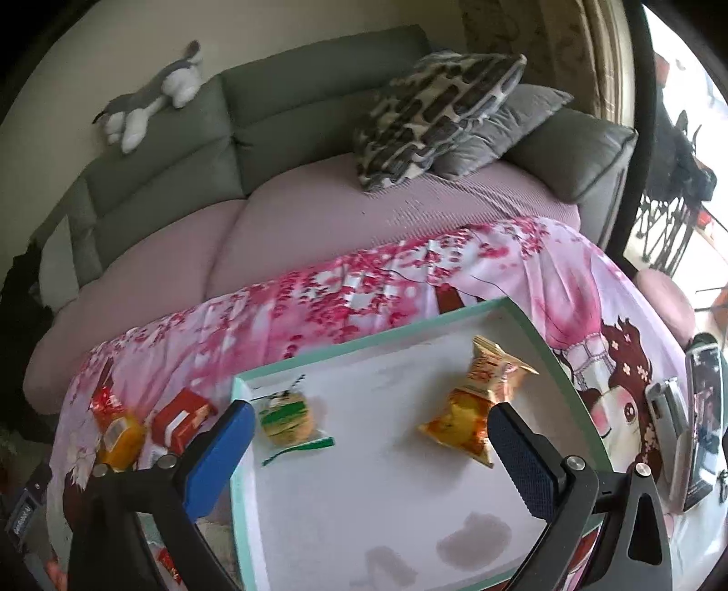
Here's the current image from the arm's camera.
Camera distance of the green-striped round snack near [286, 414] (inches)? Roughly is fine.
That's 9 inches.
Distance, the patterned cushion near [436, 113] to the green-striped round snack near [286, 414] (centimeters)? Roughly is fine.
approx 50 centimeters
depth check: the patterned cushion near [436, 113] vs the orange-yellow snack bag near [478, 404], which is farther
The patterned cushion is the farther one.
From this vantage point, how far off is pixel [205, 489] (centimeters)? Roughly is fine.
Approximately 6 centimeters.
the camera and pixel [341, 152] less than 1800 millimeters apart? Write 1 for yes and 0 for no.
1
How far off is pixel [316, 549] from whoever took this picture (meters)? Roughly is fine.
0.16 meters, roughly.
